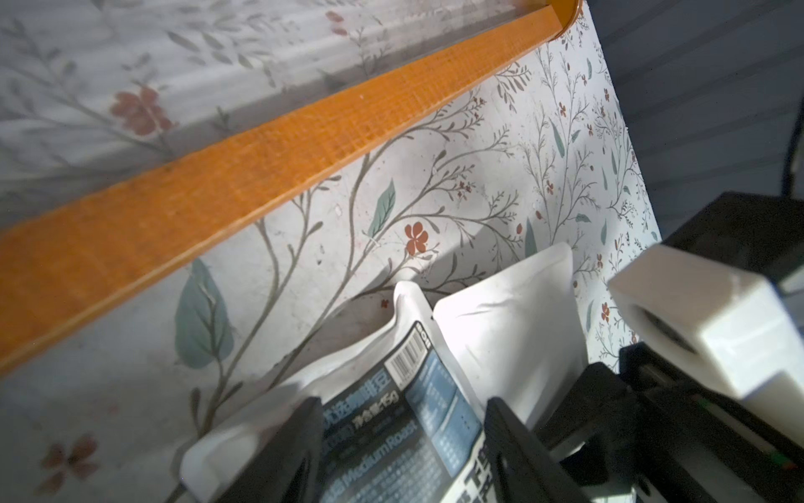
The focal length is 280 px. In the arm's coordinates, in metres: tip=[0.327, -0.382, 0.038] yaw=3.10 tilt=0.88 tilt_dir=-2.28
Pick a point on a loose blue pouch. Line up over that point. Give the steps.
Loose blue pouch: pixel (392, 439)
Where the gripper would land: (376, 399)
Offset right in the picture ≈ 0.006 m
Offset up in the picture ≈ -0.015 m
Picture right, in the arm's axes = (cos(yaw), sin(yaw)) = (cos(3.10), sin(3.10)) = (-0.999, 0.042)
Picture up, in the arm's axes = (-sin(yaw), cos(yaw)) = (-0.042, -0.999)
Move = offset right * picture right + offset up * picture up = 0.006 * (-0.999, 0.042) + (-0.015) * (-0.042, -0.999) = (-0.005, 0.015) m
New position = tip + move = (0.327, -0.382) + (-0.005, 0.015) = (0.322, -0.367) m
Length of the move = sqrt((-0.005)^2 + 0.015^2) = 0.016 m
Lined up to begin with (within 0.02 m)? 0.016 < 0.02, so yes
